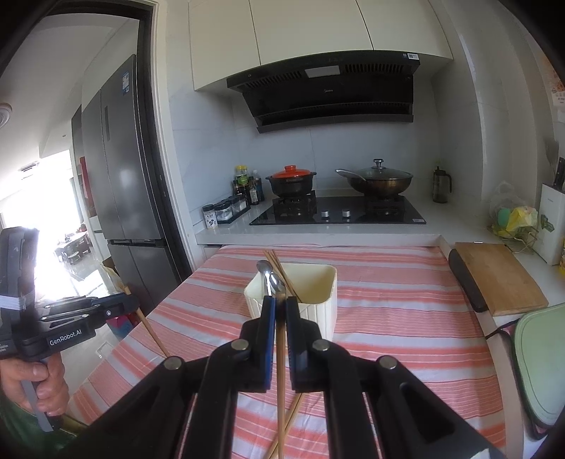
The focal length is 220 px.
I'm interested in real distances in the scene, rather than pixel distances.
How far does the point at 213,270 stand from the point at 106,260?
5.836 feet

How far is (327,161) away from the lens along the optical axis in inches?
47.40

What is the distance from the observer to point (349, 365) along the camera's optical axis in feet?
0.228

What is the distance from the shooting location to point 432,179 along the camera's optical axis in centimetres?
100.5

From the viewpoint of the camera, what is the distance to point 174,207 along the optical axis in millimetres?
869

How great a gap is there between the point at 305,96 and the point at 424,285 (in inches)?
39.69

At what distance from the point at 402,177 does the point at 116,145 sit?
146.1cm

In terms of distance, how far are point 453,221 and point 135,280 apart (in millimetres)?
1944

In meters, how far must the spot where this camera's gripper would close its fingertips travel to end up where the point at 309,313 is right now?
0.241

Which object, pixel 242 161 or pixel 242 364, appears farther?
pixel 242 161

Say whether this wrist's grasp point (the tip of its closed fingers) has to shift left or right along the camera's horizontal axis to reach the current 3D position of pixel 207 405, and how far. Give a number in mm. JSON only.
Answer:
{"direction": "left", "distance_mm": 23}

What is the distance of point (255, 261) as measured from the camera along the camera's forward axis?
2.521 feet

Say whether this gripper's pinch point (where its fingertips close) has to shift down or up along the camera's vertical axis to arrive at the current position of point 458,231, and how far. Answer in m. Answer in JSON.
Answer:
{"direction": "up", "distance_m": 0.084}

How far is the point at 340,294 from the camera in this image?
53.2 cm

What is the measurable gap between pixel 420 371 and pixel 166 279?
4.106ft

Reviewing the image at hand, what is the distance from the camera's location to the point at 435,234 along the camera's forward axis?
0.625 meters

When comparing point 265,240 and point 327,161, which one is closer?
point 265,240

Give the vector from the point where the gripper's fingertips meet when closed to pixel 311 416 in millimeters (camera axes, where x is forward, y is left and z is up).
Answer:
(133, -51, -238)

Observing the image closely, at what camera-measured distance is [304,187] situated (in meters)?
1.016

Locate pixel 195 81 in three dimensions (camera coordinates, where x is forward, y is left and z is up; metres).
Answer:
(0.836, 0.439, 0.856)

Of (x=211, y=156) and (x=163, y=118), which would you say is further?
(x=211, y=156)

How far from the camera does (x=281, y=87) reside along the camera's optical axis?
893 mm

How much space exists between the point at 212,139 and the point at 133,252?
0.860 metres

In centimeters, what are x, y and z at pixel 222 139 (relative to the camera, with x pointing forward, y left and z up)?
(116.2, 33.4, 62.3)

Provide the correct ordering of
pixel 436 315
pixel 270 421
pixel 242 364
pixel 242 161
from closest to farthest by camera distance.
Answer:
pixel 242 364, pixel 270 421, pixel 436 315, pixel 242 161

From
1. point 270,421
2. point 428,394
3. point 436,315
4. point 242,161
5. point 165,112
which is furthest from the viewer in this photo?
point 242,161

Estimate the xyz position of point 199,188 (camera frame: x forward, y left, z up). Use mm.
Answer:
(1002, 395, 279)
